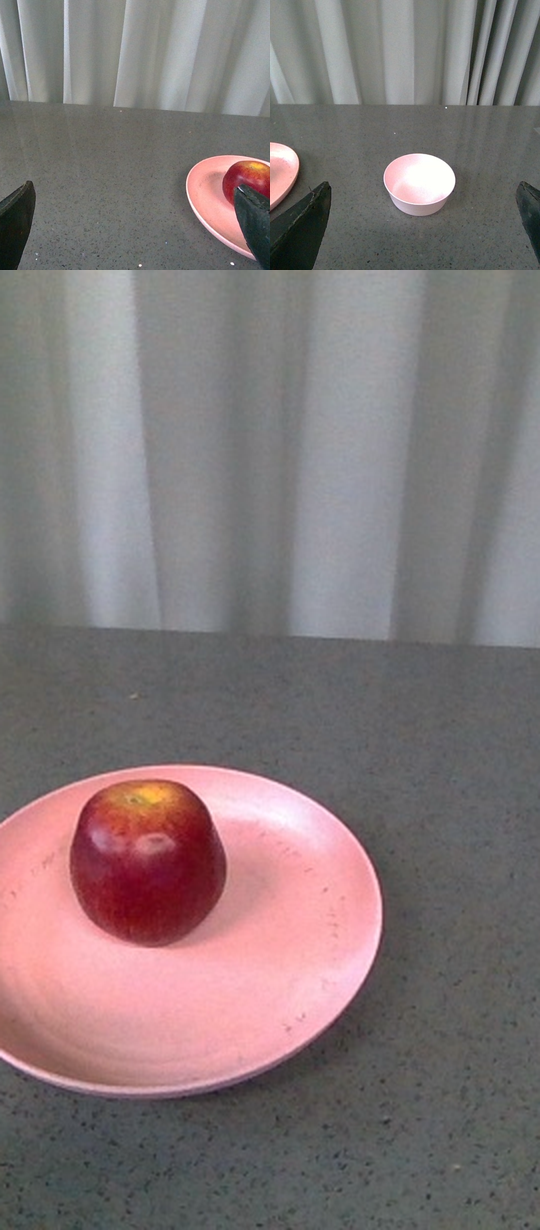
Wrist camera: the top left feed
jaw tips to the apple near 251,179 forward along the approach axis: 21.2 centimetres.
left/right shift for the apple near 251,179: 20.4 centimetres to the right.
